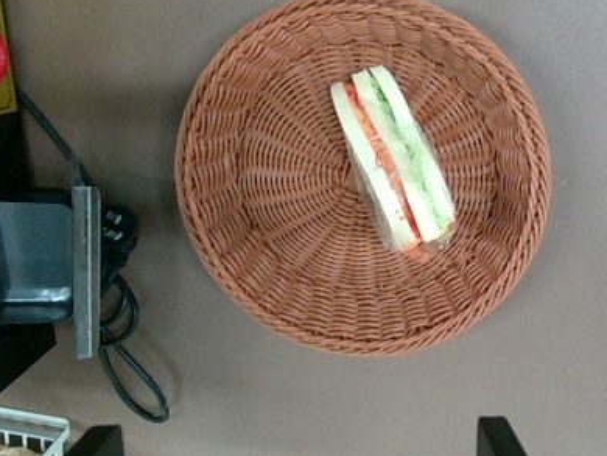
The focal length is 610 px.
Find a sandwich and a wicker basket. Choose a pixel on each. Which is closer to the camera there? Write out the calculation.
Sandwich: pixel (392, 157), depth ≈ 42.0 cm
Wicker basket: pixel (242, 231), depth ≈ 52.3 cm
Depths: 42.0 < 52.3
Closer: sandwich
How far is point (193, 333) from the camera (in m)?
0.583
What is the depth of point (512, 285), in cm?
47.9
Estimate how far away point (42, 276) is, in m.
0.509
